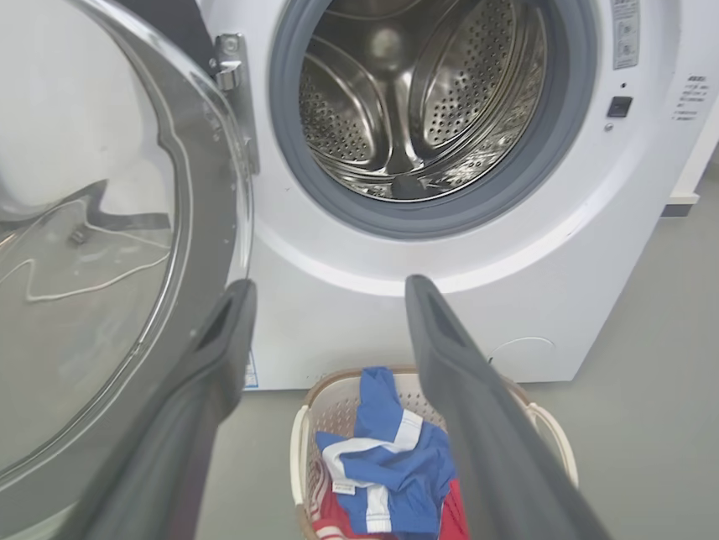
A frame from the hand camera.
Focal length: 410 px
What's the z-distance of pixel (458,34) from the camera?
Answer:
28.9 in
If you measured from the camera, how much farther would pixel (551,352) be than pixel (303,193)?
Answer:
6.9 in
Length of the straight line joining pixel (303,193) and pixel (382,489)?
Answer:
13.8 in
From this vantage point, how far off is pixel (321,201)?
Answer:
19.4 in
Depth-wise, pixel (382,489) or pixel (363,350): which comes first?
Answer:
Pixel (382,489)
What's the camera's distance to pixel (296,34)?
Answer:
15.2 in
